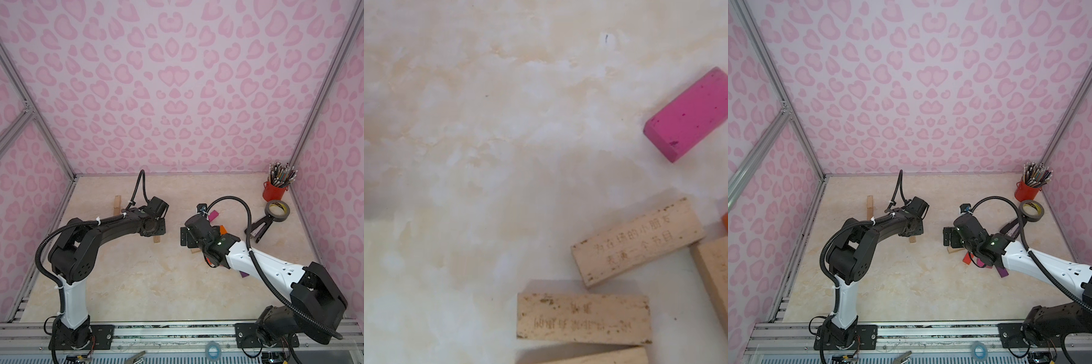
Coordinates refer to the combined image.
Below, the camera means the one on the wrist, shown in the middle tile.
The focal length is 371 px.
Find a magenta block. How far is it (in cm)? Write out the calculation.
Pixel: (695, 114)
Edges: (680, 94), (710, 132)
Size in the image = √((710 - 680)² + (132 - 94)²) = 48 px
Real size ≈ 3.0 cm
Depth = focal length · real size / size in the image = 371 · 3.0 / 48 = 23.2 cm
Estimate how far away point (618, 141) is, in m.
0.257
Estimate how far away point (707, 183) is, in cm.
23.8
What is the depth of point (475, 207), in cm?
25.8
